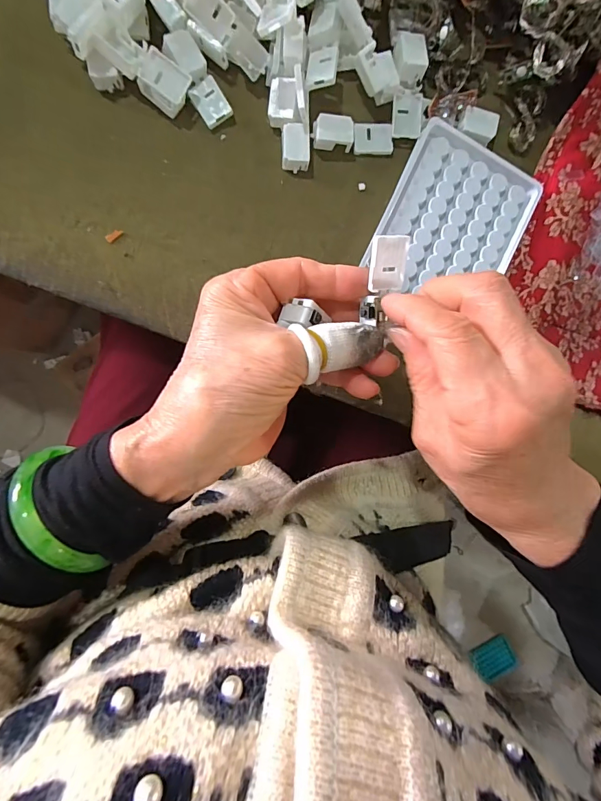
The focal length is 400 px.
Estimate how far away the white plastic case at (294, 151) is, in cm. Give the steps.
Edges: (295, 122), (296, 174)
Real size: about 3.4 cm
Size in the image = sqrt((296 - 295)^2 + (174 - 122)^2) = 52 px
Distance = focal length * real size / size in the image = 400 * 3.4 / 52 = 26.2 cm
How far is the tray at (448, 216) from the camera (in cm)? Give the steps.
Edges: (471, 138), (402, 292)
Real size: about 11.6 cm
Size in the image = sqrt((471 - 402)^2 + (292 - 138)^2) = 169 px
Distance = focal length * real size / size in the image = 400 * 11.6 / 169 = 27.5 cm
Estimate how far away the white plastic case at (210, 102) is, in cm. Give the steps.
Edges: (196, 83), (223, 123)
Real size: about 3.1 cm
Size in the image = sqrt((223 - 196)^2 + (123 - 83)^2) = 48 px
Distance = focal length * real size / size in the image = 400 * 3.1 / 48 = 25.8 cm
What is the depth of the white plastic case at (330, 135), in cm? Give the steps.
Edges: (312, 134), (354, 134)
Real size: about 2.8 cm
Size in the image = 354 - 312 = 42 px
Distance = focal length * real size / size in the image = 400 * 2.8 / 42 = 26.7 cm
